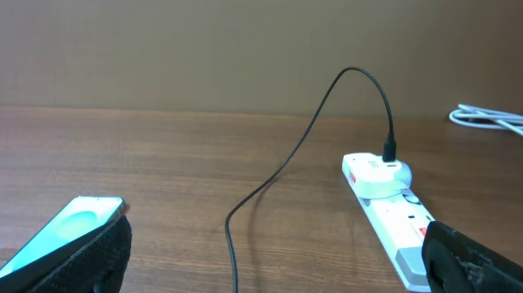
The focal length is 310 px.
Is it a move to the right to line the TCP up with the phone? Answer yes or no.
No
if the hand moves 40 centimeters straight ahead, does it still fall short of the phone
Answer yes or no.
No
